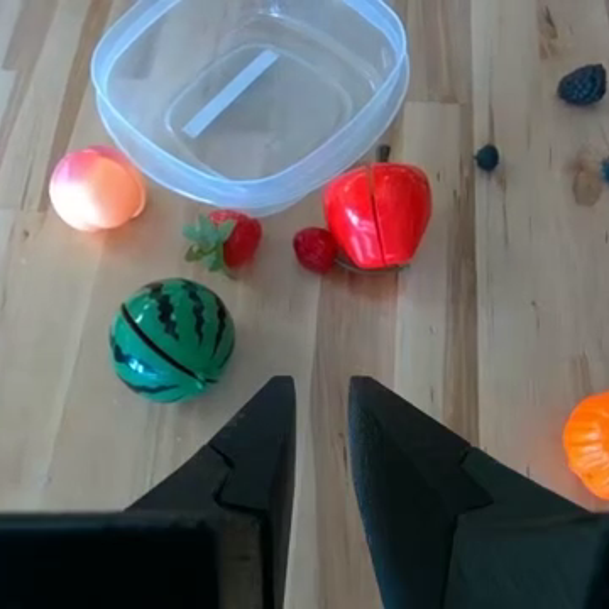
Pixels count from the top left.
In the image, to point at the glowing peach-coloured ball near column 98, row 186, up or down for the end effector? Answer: Up.
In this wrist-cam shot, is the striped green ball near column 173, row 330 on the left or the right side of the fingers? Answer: Left.
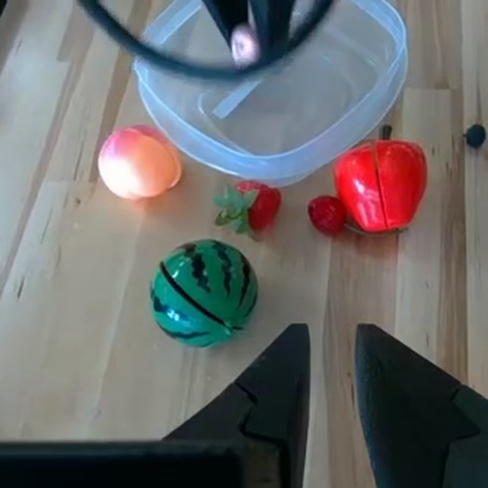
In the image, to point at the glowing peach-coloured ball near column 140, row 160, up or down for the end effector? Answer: Up.
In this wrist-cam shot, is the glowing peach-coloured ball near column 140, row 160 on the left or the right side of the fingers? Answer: Left.
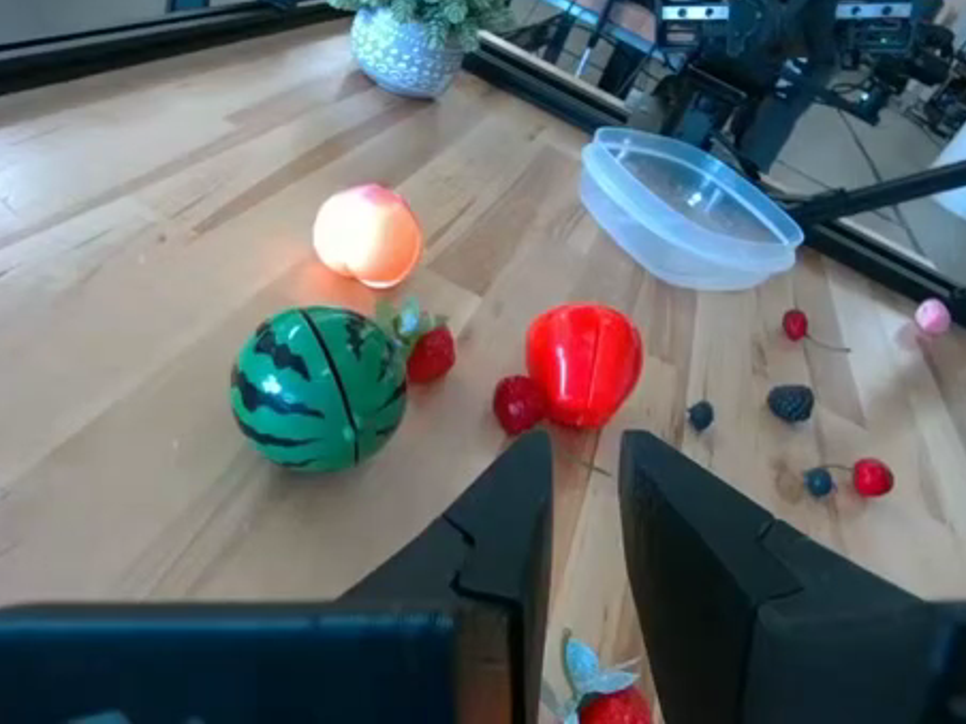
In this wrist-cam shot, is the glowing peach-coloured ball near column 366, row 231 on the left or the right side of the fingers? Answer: Left.
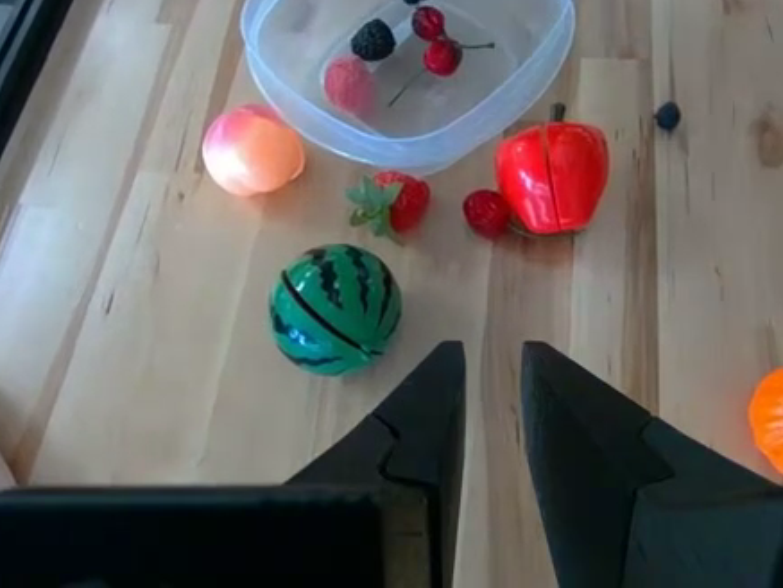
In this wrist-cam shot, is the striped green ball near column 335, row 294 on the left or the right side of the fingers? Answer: Left.
